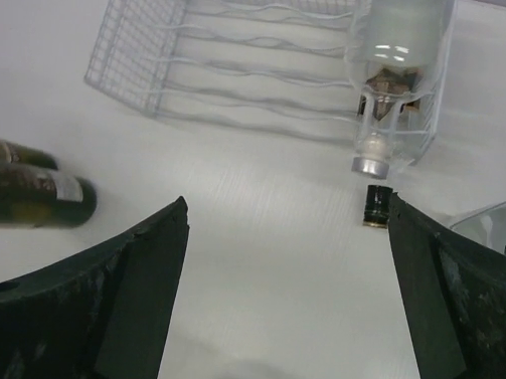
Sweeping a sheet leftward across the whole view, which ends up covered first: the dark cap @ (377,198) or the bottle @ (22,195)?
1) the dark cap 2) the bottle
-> 1
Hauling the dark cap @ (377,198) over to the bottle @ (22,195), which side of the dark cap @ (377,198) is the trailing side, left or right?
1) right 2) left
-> 1
